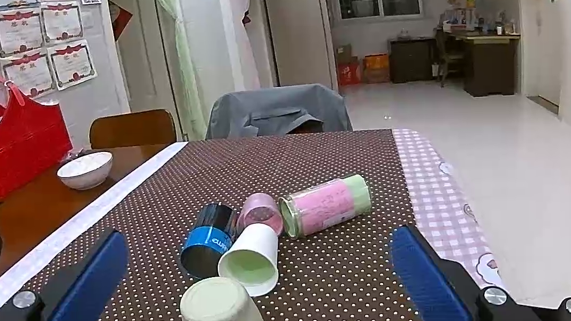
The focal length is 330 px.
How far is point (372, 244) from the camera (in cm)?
44.2
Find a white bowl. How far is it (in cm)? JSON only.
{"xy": [86, 171], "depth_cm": 84.1}
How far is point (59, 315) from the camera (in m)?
0.067
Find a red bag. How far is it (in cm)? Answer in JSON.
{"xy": [30, 140], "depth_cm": 91.9}
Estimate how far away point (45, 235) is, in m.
0.582
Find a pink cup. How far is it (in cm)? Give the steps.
Pixel: (259, 207)
Edge pixels: (241, 210), (281, 215)
Size in pixels = √((281 − 241)² + (215 − 210)²) = 40 px
Real size ≈ 6.0 cm
Distance from the camera = focal length × real size ÷ size in pixels = 330 × 6.0 ÷ 40 = 49.5 cm
